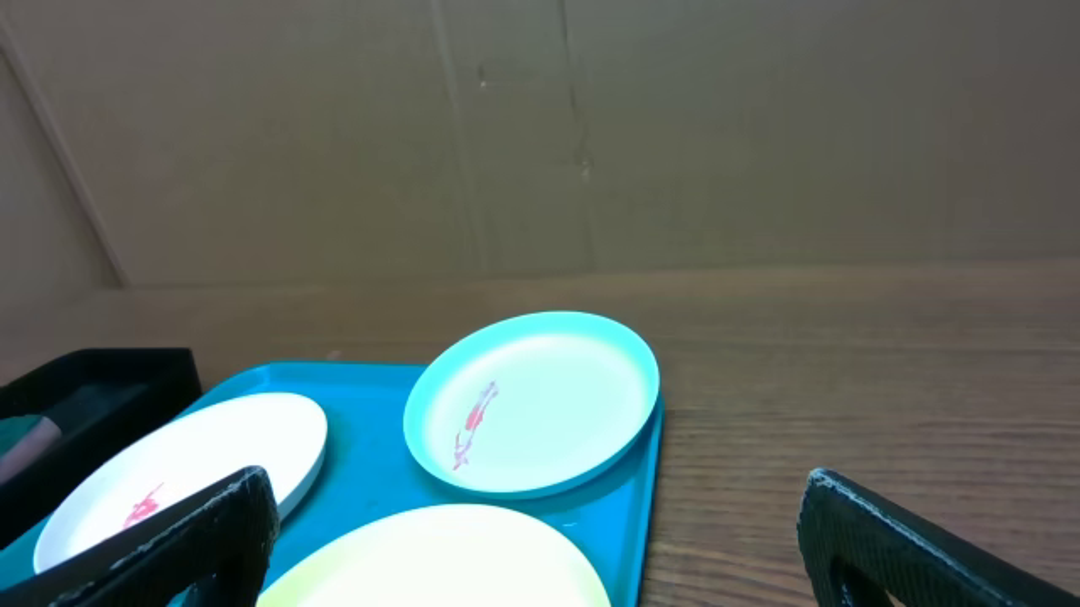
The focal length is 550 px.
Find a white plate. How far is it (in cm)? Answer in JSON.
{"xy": [260, 429], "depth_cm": 44.2}
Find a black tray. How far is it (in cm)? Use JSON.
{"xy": [110, 373], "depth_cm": 57.6}
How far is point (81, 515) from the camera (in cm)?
37.5
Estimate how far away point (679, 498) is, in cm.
32.5
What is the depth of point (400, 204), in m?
0.696
